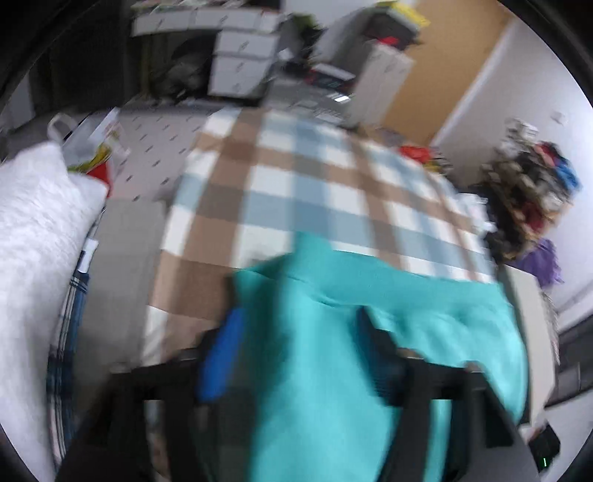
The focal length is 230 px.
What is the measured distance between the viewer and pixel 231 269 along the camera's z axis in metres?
0.207

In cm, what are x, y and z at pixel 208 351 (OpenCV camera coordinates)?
(-3.2, 3.6, 7.4)

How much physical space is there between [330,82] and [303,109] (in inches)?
7.61

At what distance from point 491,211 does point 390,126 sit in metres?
1.116

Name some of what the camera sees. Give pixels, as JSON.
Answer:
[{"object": "white pillow", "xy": [33, 241]}]

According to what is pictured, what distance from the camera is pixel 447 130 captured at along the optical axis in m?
1.520

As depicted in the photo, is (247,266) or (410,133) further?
(410,133)

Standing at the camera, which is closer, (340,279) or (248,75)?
(340,279)

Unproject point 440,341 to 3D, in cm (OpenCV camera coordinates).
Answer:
(14.9, 9.1, 18.9)

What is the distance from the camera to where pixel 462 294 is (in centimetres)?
23.4

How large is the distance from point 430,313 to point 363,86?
126.8cm

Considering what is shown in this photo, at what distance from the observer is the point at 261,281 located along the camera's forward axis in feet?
0.628

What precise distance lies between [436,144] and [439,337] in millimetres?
2179

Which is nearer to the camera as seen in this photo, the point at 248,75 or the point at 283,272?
the point at 283,272

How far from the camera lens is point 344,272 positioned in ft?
0.661

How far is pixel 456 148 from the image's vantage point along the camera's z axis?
145.1 cm

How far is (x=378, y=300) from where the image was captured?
0.675 ft

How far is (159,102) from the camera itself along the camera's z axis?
975 mm
